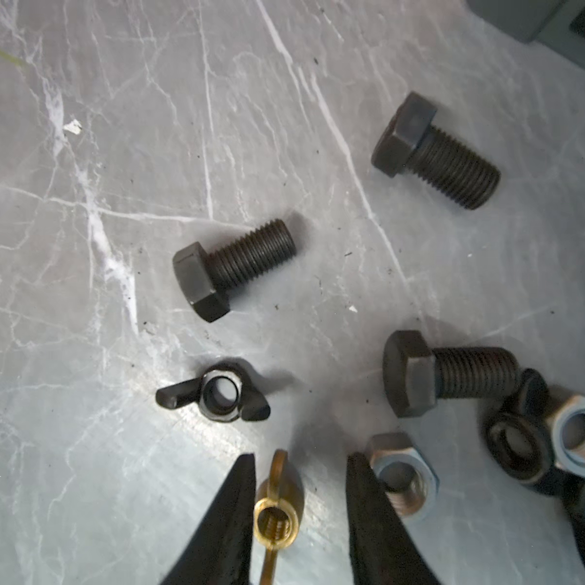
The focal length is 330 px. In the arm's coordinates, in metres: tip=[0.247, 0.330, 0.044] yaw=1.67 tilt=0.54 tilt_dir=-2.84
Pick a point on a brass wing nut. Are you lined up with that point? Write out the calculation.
Brass wing nut: at (276, 511)
Where the gripper would land: (306, 429)
Error right in the picture ≈ -0.008 m
Error up in the picture ≈ -0.017 m
Picture right, in the arm's axes = (cos(yaw), sin(yaw)) = (cos(1.67), sin(1.67)) = (-0.099, 0.995)
Picture up, in the arm's axes = (-sin(yaw), cos(yaw)) = (-0.995, -0.099)
Move = error right × picture right + error up × picture up = -0.008 × (-0.099, 0.995) + (-0.017) × (-0.995, -0.099) = (0.018, -0.006) m
Goal = tip + move = (0.247, 0.330) + (0.018, -0.006) = (0.265, 0.324) m
Length of the move = √(0.018² + (-0.006)²) = 0.019 m
Lined up (within 0.02 m)? 0.019 < 0.02, so yes
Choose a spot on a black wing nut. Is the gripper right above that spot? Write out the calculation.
Black wing nut: at (215, 395)
Where the gripper would land: (306, 429)
Error right in the picture ≈ -0.036 m
Error up in the picture ≈ 0.012 m
Picture right, in the arm's axes = (cos(yaw), sin(yaw)) = (cos(1.67), sin(1.67)) = (-0.099, 0.995)
Picture up, in the arm's axes = (-sin(yaw), cos(yaw)) = (-0.995, -0.099)
Move = error right × picture right + error up × picture up = -0.036 × (-0.099, 0.995) + 0.012 × (-0.995, -0.099) = (-0.008, -0.037) m
Goal = tip + move = (0.247, 0.330) + (-0.008, -0.037) = (0.239, 0.293) m
Length of the move = √((-0.008)² + (-0.037)²) = 0.038 m
Lined up (within 0.02 m)? 0.038 ≥ 0.02, so no
